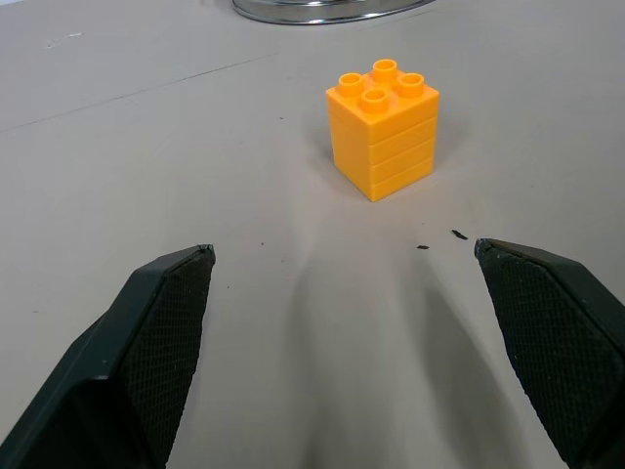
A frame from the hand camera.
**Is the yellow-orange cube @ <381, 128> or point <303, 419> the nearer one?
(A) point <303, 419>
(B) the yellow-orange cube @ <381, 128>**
A

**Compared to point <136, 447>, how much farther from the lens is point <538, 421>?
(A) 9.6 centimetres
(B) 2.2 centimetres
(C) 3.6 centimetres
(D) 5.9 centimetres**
C

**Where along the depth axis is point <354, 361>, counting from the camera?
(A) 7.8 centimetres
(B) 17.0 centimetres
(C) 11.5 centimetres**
C

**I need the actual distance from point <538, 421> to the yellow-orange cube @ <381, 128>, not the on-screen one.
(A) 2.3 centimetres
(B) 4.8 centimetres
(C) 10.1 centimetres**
C

